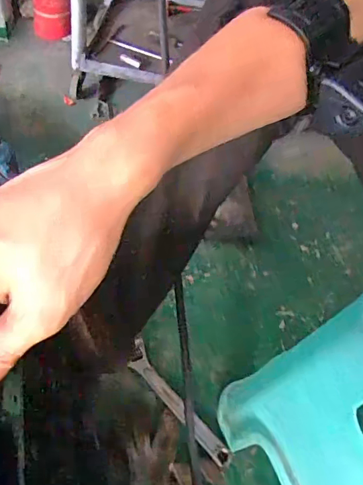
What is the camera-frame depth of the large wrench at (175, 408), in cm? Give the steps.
Opposite edges: (133, 350), (224, 466)
Physical size across the line of sight ≈ 26.2 cm
Size in pixels = √((224 - 133)² + (466 - 350)²) = 147 px
Focal length ≈ 450 px
Distance = focal length × physical size / size in pixels = 450 × 26.2 / 147 = 80.2 cm
